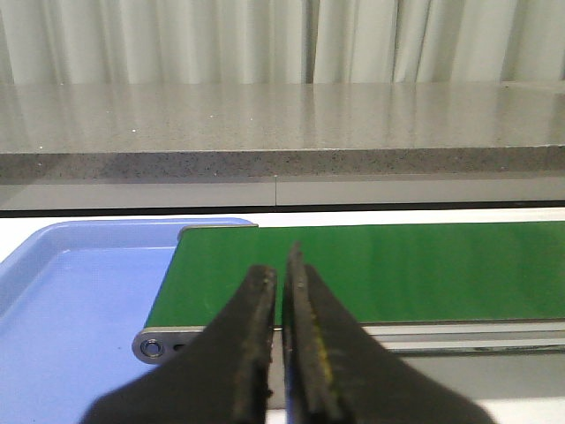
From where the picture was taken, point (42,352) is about 37.1 centimeters away.
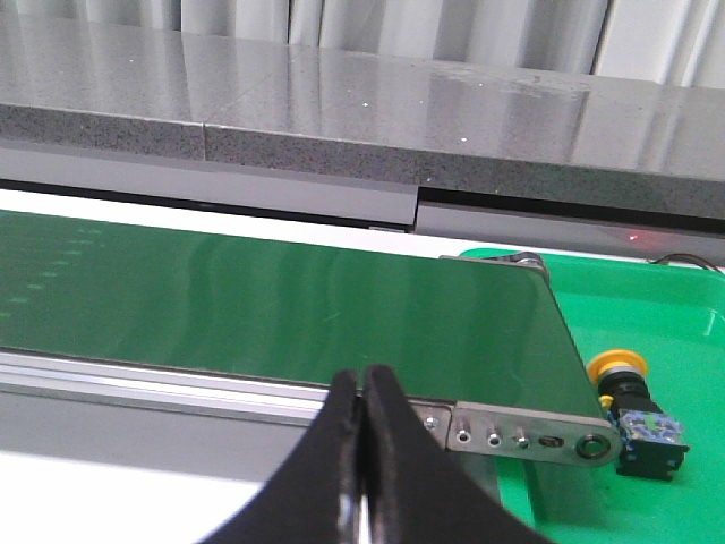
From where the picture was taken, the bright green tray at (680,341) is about 45.3 centimeters away.
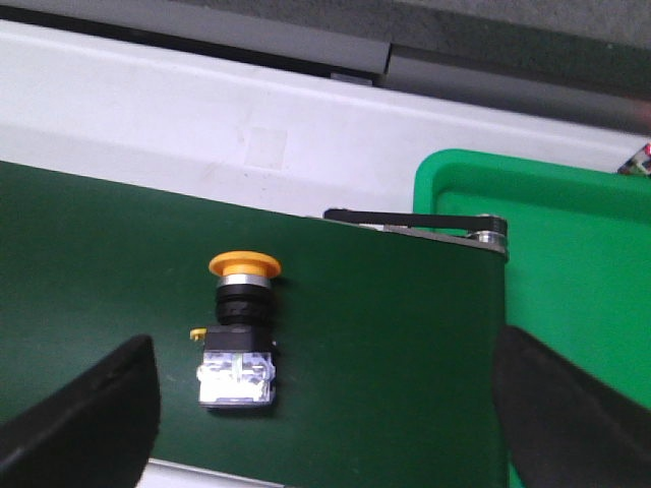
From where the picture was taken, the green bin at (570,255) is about 38.7 centimeters away.
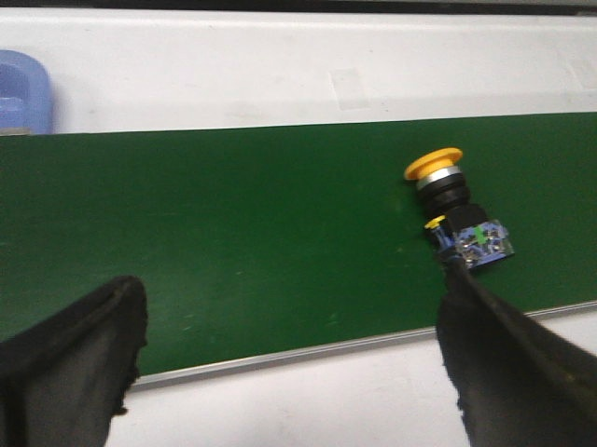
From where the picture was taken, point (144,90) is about 39.1 centimeters away.
